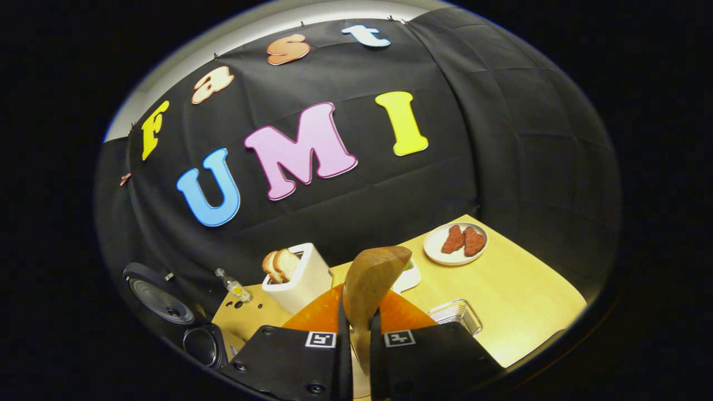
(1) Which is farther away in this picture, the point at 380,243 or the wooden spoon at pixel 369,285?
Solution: the point at 380,243
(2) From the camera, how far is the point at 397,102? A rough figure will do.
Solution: 64 cm
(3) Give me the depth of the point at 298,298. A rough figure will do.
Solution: 37 cm
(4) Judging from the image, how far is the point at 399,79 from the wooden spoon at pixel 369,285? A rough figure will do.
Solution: 90 cm
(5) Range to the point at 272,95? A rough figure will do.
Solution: 51 cm
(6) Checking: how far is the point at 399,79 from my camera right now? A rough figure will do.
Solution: 62 cm
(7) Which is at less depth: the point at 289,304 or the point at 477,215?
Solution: the point at 289,304
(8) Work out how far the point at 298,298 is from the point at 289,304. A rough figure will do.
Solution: 5 cm
